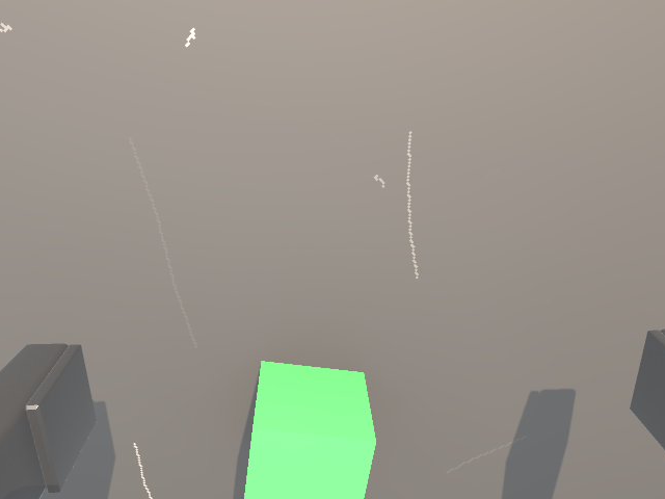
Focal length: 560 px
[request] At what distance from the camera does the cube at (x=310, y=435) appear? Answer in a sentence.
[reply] The depth of the cube at (x=310, y=435) is 12.0 cm.
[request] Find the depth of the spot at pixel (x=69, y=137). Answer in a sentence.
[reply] The estimated depth of the spot at pixel (x=69, y=137) from the camera is 12.2 cm.
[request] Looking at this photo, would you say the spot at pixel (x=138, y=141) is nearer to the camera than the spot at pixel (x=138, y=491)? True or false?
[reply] True
